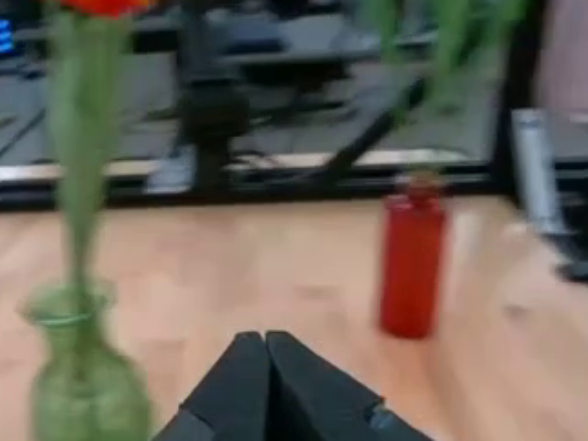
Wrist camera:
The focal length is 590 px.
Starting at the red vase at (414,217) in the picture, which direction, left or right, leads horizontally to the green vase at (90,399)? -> left
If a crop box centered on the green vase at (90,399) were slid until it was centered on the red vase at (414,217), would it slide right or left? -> right
